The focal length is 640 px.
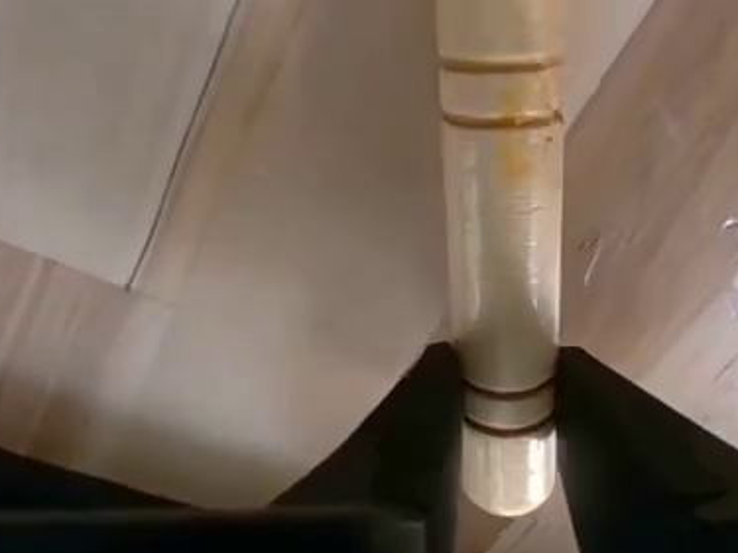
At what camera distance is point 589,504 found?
0.081 meters

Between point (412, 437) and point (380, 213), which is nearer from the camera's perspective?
point (412, 437)

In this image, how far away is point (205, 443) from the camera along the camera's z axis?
0.133 meters

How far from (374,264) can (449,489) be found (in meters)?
0.044

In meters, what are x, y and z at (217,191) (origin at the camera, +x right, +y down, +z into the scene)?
(-0.023, -0.013, 0.105)

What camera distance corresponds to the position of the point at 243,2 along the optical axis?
9.0 centimetres

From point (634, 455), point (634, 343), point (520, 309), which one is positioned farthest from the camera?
point (634, 343)

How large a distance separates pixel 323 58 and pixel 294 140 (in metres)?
0.013

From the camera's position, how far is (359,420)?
12.9 centimetres

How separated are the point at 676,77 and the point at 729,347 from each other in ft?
0.188

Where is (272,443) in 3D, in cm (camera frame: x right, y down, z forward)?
(-1.9, 3.4, 13.3)

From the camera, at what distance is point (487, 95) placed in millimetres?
78

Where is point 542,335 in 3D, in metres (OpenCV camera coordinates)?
(0.025, 0.009, 0.091)

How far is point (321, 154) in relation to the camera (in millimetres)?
101

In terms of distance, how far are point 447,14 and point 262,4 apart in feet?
0.090

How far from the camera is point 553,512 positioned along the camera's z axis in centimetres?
14.3

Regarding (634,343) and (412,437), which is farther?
(634,343)

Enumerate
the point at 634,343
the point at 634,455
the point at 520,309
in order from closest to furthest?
the point at 634,455 < the point at 520,309 < the point at 634,343

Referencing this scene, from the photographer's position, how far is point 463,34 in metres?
0.077

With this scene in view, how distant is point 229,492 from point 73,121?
0.081m

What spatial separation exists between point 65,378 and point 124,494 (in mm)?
30

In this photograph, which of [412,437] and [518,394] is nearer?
[412,437]

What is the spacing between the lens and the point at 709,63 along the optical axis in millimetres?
91
